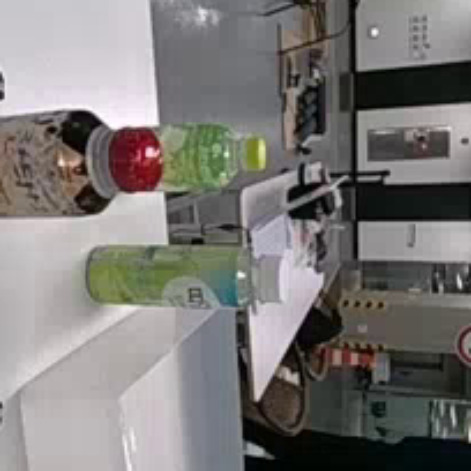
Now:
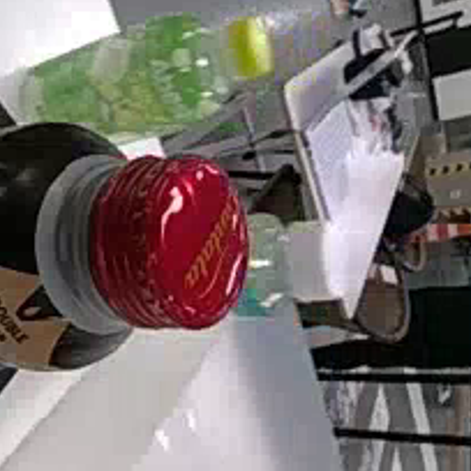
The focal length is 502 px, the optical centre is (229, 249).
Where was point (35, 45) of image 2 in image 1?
[115, 117]
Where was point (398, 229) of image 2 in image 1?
[308, 340]
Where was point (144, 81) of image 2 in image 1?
[191, 156]
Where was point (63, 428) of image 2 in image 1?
[82, 361]
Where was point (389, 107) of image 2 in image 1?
[318, 231]
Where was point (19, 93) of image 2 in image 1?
hidden
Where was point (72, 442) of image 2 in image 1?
[92, 367]
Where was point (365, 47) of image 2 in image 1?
[308, 178]
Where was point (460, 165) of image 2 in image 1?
[370, 302]
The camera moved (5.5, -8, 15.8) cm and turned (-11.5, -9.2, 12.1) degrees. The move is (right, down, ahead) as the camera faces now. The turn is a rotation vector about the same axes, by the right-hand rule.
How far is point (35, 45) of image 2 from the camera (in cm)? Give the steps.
In image 1: (115, 117)
Lens distortion: small
Corrected for the turn = (115, 117) rotated by (11.5, 9.2, -12.1) degrees = (155, 28)
Disparity in x = 155 − 35 = 120 px
Pixels from centre = 155 − 229 = -74 px
Depth = (focal length × move right − pixels from centre × move ahead) ÷ disparity = (502 × 5.5 − (-74) × 15.8) ÷ 120 = (2761 − (-1169.2)) ÷ 120 = 3930.2 ÷ 120 = 32.8 cm
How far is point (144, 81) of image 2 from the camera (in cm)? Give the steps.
In image 1: (191, 156)
Lens distortion: small
Corrected for the turn = (191, 156) rotated by (11.5, 9.2, -12.1) degrees = (241, 49)
Disparity in x = 241 − 144 = 97 px
Pixels from centre = 241 − 229 = 12 px
Depth = (focal length × move right − pixels from centre × move ahead) ÷ disparity = (502 × 5.5 − 12 × 15.8) ÷ 97 = (2761 − 189.6) ÷ 97 = 2571.4 ÷ 97 = 26.5 cm
